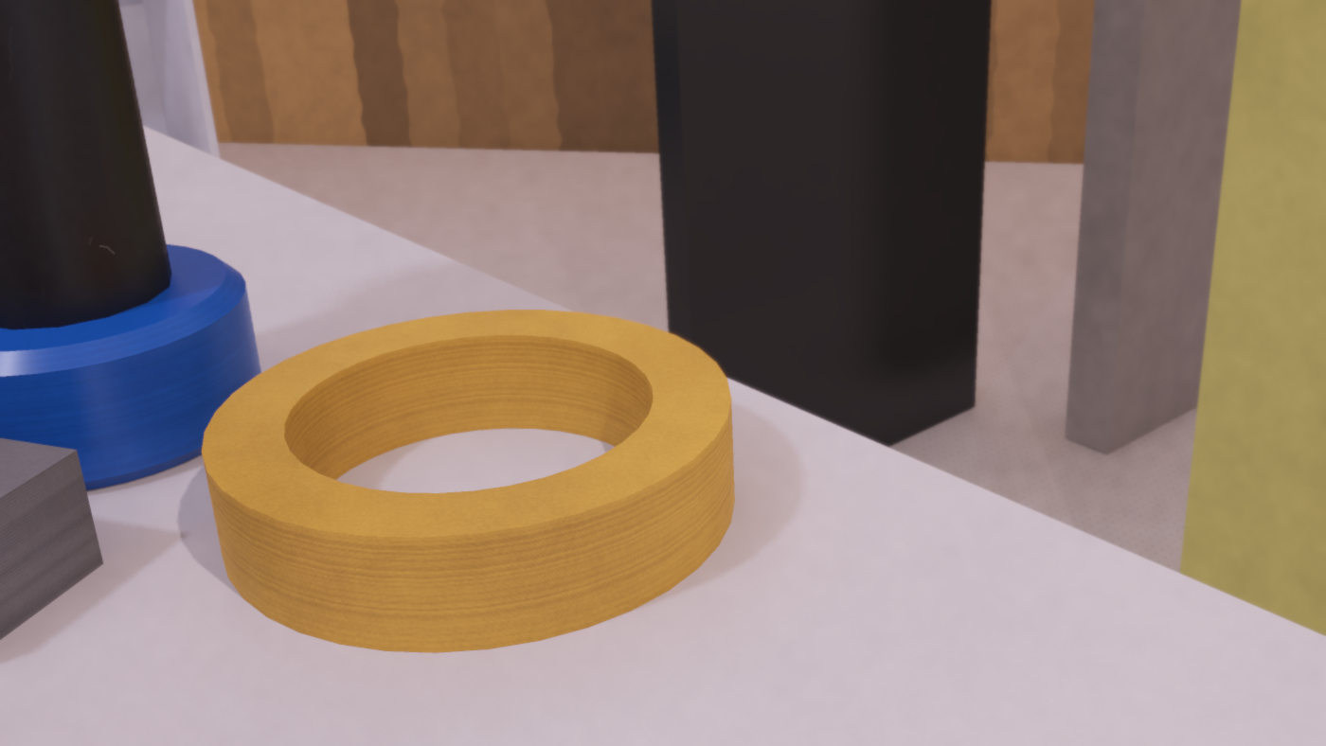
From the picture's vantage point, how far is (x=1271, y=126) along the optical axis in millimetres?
1283

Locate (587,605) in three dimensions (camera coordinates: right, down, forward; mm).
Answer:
(-14, 42, 268)

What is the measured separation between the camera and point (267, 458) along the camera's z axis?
28.7 centimetres

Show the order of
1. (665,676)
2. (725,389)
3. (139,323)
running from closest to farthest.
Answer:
(665,676), (725,389), (139,323)

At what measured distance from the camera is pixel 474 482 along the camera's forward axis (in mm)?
325

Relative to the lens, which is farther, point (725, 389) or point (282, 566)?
point (725, 389)

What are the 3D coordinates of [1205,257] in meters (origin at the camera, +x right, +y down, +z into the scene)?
(0.811, -0.173, 2.196)

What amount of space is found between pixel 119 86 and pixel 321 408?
3.33 inches

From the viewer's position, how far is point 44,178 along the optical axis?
1.035 ft

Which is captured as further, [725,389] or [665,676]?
[725,389]

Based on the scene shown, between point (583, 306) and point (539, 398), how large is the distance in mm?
2520

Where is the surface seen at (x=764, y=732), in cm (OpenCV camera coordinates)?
(1.7, 5.9, 24.0)

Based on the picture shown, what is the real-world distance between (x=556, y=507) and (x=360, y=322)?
173 mm

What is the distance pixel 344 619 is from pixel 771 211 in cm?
169.9

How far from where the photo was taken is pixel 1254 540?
142.1 centimetres

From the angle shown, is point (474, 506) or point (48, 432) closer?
point (474, 506)

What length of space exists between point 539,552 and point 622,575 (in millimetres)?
19

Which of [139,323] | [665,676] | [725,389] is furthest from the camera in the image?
[139,323]

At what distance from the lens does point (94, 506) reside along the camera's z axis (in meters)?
0.32

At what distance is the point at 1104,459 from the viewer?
2.17 m

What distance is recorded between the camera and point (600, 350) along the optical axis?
1.084ft

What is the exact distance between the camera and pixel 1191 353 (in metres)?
2.25

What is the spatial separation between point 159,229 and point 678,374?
0.13m
